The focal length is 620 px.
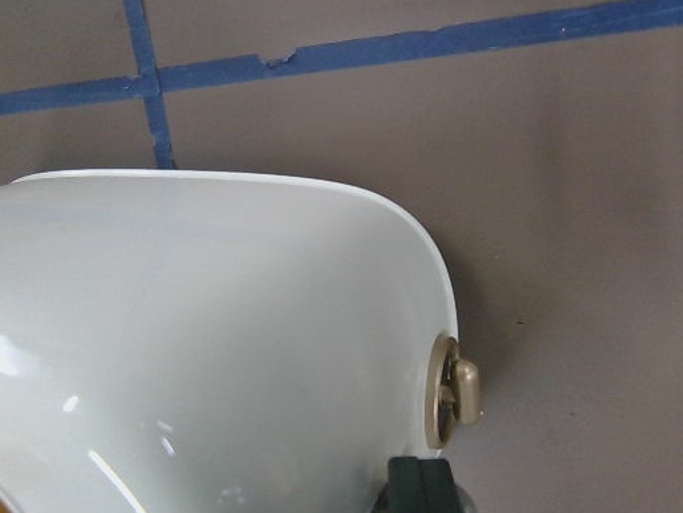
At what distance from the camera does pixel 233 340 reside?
0.139 meters

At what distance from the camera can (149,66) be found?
0.272m

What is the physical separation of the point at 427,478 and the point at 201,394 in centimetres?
5.6

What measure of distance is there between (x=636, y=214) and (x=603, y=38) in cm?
6.2

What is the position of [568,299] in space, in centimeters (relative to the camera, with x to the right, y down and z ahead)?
(8.7, 1.6, 23.2)

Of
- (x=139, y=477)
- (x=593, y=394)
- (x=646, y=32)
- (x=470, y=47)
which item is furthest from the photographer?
(x=593, y=394)

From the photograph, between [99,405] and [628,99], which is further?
[628,99]

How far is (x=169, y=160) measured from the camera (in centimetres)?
28.2

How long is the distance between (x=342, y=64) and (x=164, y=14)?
0.081 m

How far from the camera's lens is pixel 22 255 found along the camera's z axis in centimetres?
16.8

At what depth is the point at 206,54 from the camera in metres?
0.260

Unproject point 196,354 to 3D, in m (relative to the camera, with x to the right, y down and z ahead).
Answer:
(-0.030, 0.021, 0.132)

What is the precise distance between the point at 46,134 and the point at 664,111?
26.9 centimetres

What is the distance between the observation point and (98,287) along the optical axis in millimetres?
146

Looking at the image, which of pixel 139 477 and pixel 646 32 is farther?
pixel 646 32

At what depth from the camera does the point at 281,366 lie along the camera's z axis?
0.468 ft

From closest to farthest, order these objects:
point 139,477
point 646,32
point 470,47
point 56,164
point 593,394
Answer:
point 139,477, point 646,32, point 470,47, point 593,394, point 56,164

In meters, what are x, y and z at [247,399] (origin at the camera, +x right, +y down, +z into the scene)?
(-0.020, 0.031, 0.133)

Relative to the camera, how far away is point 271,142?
0.260 meters

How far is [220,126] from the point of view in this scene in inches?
10.53

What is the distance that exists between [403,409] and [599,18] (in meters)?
0.142

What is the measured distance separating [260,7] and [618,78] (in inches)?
5.35
